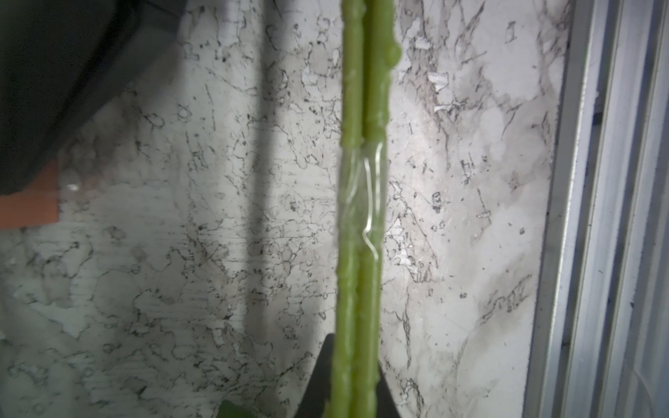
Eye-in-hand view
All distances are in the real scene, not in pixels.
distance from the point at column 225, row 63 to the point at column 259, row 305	11.5 cm
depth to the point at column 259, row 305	12.5 cm
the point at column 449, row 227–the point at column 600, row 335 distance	13.1 cm
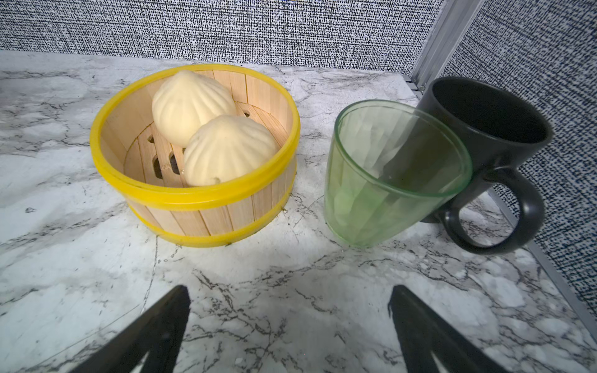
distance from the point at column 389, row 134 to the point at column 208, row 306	18.8 cm
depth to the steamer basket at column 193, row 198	13.3 cm
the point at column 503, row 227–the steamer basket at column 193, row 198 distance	29.0 cm
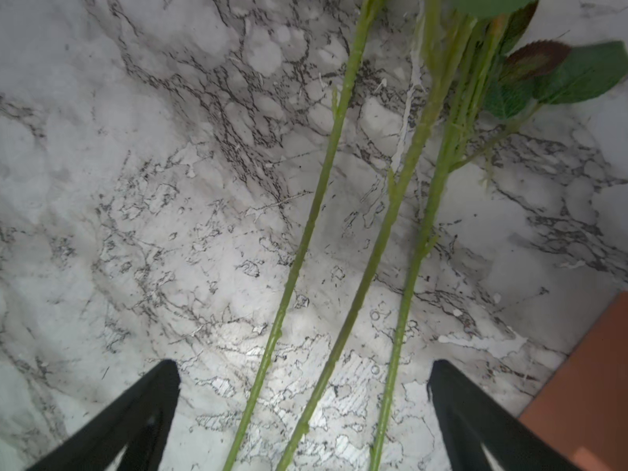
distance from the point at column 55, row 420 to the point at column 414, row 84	32.0 cm
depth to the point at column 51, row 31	18.4 cm
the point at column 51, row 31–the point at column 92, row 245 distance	15.1 cm
